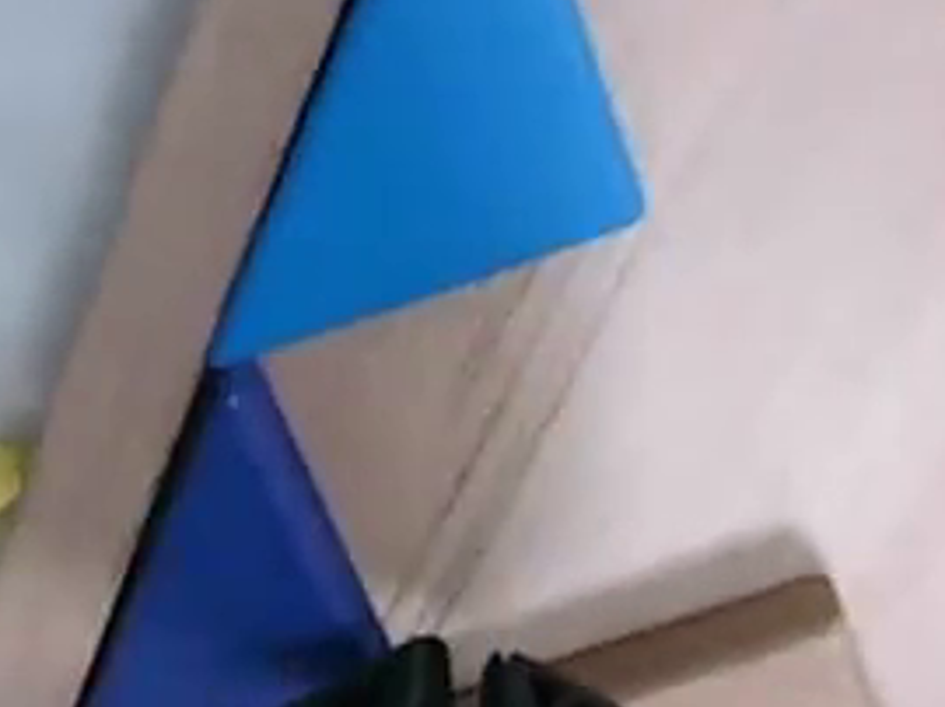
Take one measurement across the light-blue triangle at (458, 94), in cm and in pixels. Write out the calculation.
Actual size ≈ 2.2 cm
Edge pixels: (338, 45), (630, 164)
Size in the image = sqrt((630 - 338)^2 + (164 - 45)^2) = 315 px
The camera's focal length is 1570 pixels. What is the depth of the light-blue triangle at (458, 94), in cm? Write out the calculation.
Depth = focal length * actual size / size in the image = 1570 * 2.2 / 315 = 11.0 cm
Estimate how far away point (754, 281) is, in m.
0.124
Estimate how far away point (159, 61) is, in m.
0.119
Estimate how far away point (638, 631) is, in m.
0.135
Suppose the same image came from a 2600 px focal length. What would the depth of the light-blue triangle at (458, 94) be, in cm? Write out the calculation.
Depth = focal length * actual size / size in the image = 2600 * 2.2 / 315 = 18.2 cm
